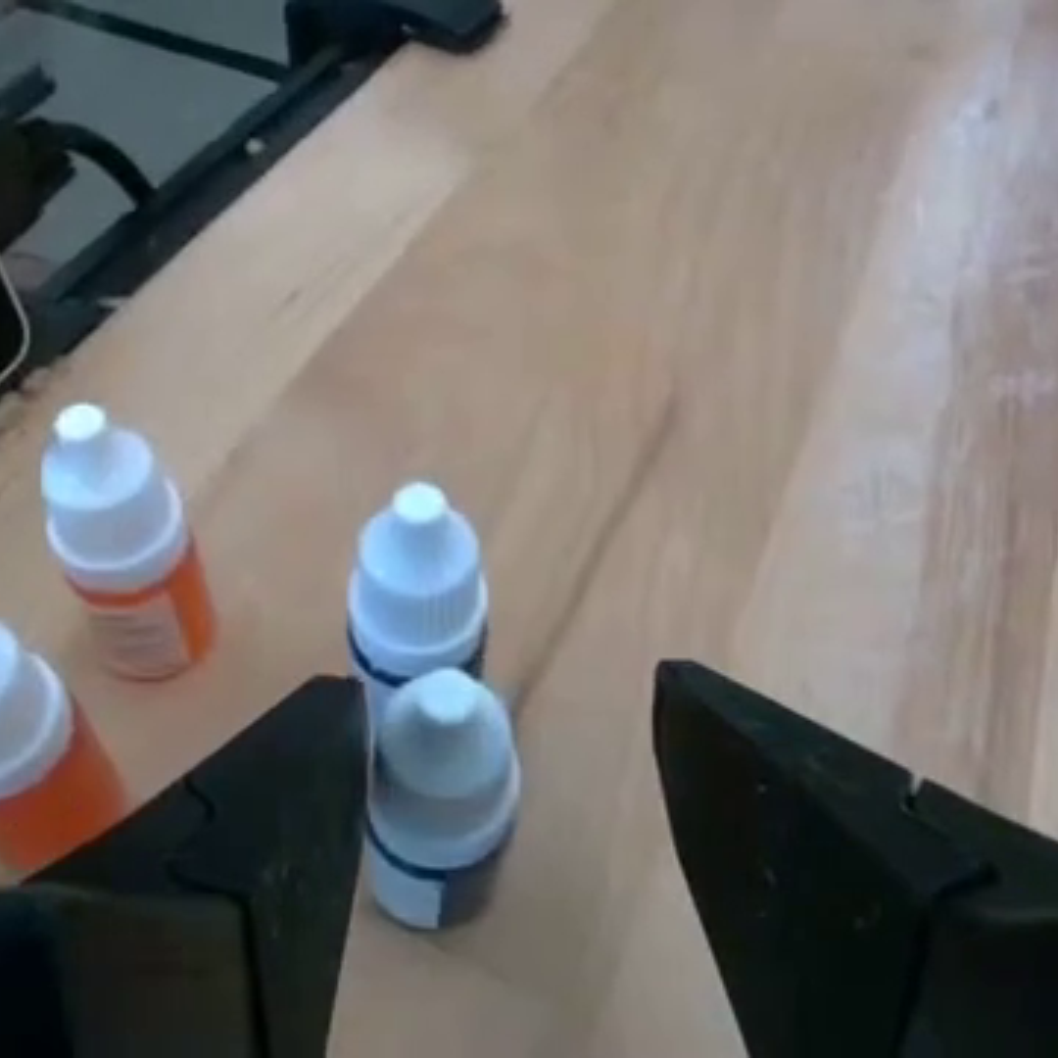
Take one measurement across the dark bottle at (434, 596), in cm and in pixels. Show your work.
Actual span ~ 1.7 cm
Edges: (348, 612), (487, 587)
Span in pixels = sqrt((487 - 348)**2 + (612 - 587)**2) = 141 px
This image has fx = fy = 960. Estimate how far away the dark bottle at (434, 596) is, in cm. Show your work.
Distance from the camera = focal length * actual span / span in pixels = 960 * 1.7 / 141 = 11.6 cm
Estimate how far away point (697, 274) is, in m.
0.212
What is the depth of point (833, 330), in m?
0.201
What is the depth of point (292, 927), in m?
0.070
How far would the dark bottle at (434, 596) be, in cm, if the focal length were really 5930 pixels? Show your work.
Distance from the camera = focal length * actual span / span in pixels = 5930 * 1.7 / 141 = 71.5 cm
